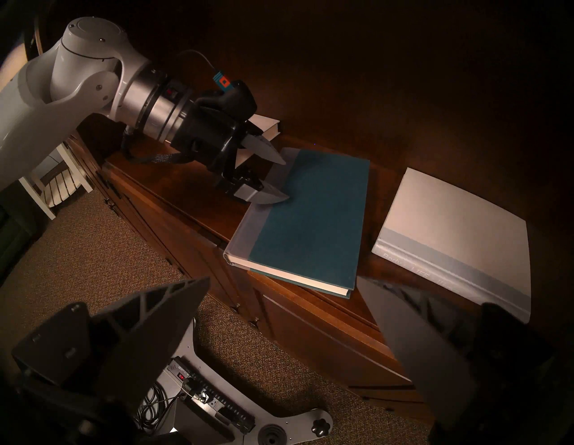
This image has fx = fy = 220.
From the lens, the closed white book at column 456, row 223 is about 29 cm away.
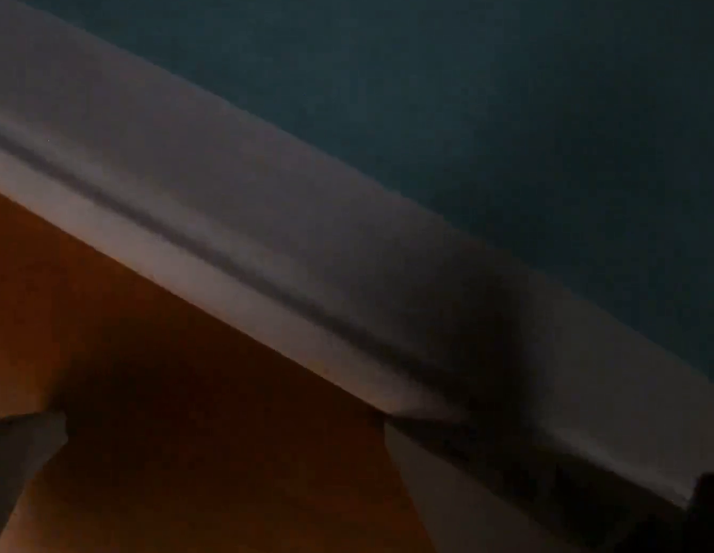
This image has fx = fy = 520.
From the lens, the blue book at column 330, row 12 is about 11 cm away.
